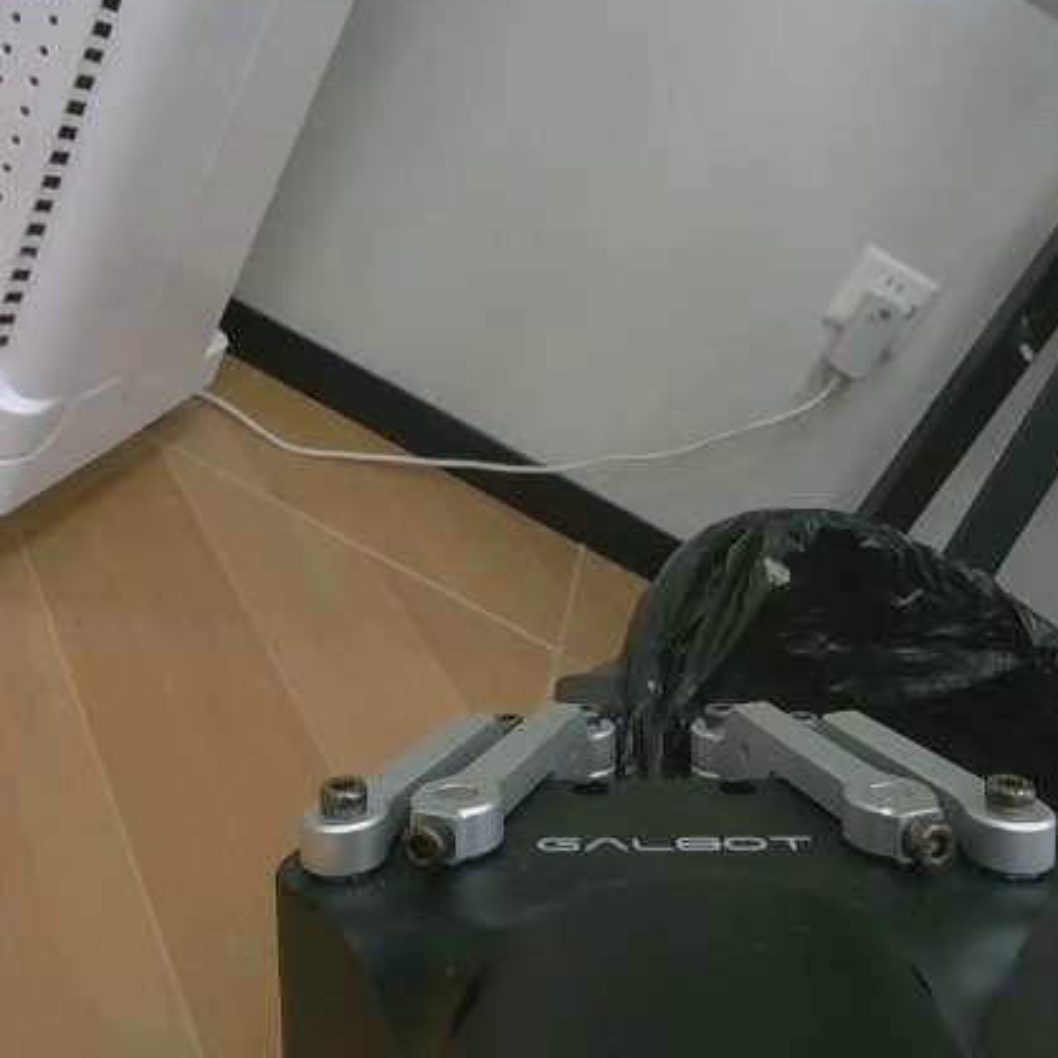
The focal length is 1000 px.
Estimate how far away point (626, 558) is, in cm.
112.7
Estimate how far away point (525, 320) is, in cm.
105.7
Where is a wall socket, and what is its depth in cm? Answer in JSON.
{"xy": [882, 299], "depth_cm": 99.8}
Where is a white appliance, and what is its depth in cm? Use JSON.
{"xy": [56, 51], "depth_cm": 49.2}
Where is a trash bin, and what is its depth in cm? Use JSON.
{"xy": [1006, 679], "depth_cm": 26.3}
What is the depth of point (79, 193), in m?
0.528
